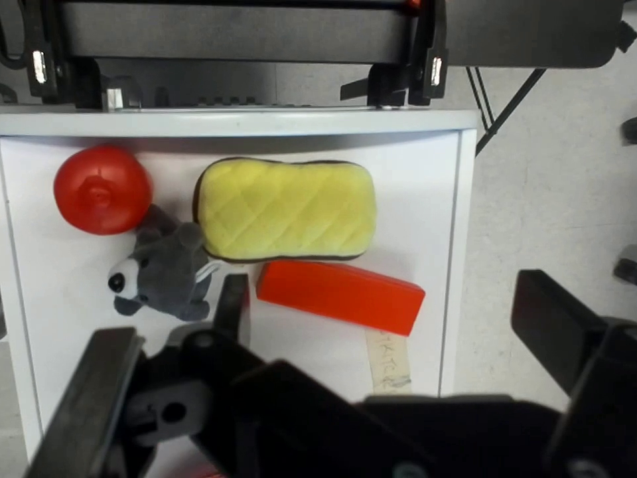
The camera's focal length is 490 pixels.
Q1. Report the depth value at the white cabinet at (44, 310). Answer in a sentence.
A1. The white cabinet at (44, 310) appears at a camera distance of 25.4 cm.

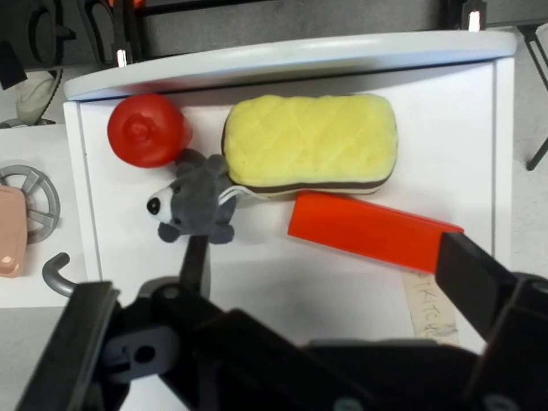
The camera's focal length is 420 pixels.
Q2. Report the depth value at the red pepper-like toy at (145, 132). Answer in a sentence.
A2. The red pepper-like toy at (145, 132) appears at a camera distance of 20.3 cm.

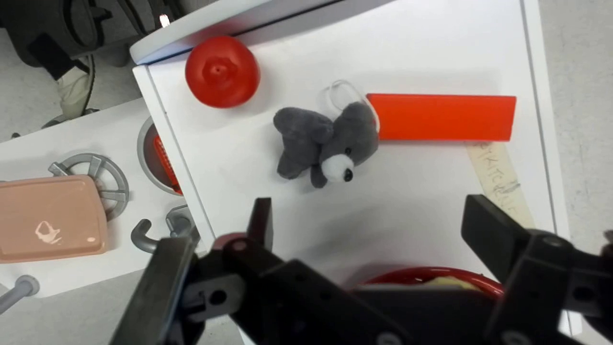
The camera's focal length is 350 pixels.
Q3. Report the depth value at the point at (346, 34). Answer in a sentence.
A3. The point at (346, 34) appears at a camera distance of 22.4 cm.

